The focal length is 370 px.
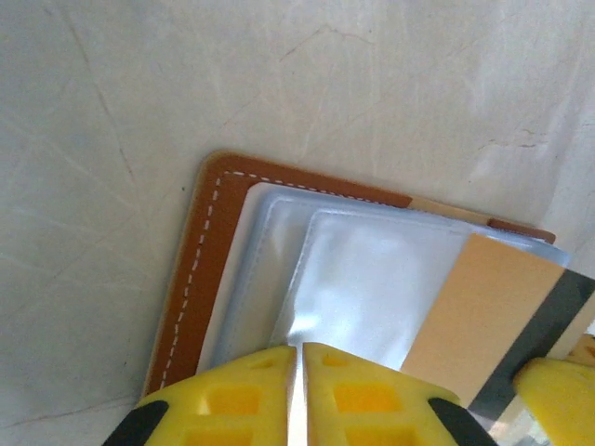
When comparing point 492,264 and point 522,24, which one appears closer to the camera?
point 522,24

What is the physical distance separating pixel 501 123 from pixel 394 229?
1.85 inches

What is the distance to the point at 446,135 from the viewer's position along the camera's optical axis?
9.7cm

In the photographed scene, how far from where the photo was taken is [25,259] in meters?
0.06

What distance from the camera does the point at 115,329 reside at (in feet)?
0.24

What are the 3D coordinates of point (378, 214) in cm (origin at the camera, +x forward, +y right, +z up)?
(9.2, 2.2, 0.3)

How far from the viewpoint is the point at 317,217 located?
0.08m

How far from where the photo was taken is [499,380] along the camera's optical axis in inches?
5.20

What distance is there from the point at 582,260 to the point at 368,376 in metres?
0.20

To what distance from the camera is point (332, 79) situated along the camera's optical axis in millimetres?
72

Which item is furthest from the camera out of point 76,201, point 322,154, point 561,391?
point 561,391

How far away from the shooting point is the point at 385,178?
0.09m

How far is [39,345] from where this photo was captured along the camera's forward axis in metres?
0.07

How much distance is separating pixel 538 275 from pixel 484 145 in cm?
4.7

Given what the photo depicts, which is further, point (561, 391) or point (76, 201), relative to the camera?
point (561, 391)

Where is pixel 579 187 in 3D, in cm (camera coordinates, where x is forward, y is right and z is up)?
(15.7, 12.5, 1.6)

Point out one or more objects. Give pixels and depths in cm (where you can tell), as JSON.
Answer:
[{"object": "clear sleeve", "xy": [363, 279]}, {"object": "card", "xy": [474, 308], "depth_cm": 12.4}]
